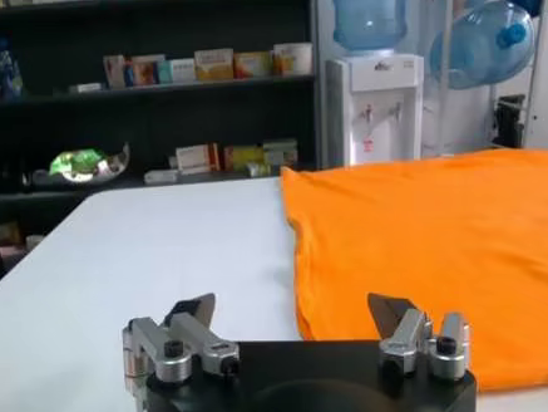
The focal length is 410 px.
Prompt: the depth at the point at (49, 13) (m)? Just the number.
Response: 1.51

Prompt: Judge whether the point at (430, 197) lies more than 0.2 m away from the camera.
Response: yes

Prompt: Tell me the distance from the viewpoint to the point at (477, 94). (in m) Just the number.
Response: 1.85

